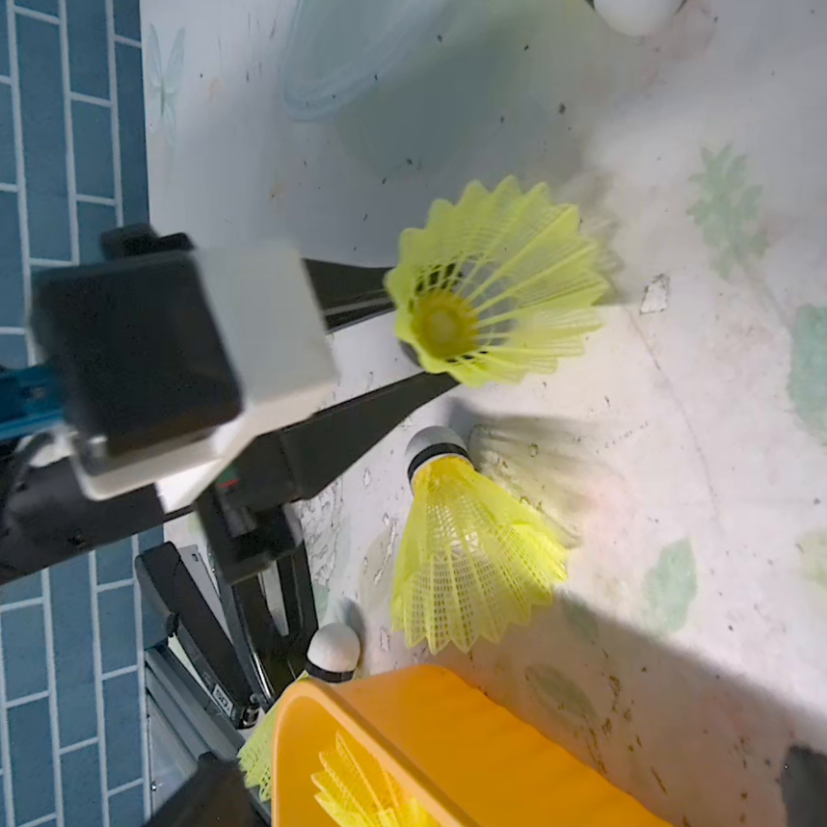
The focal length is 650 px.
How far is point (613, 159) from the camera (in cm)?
21.0
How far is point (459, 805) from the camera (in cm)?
19.3
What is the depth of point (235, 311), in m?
0.11
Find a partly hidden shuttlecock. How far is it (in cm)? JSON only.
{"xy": [483, 555], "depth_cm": 25.5}
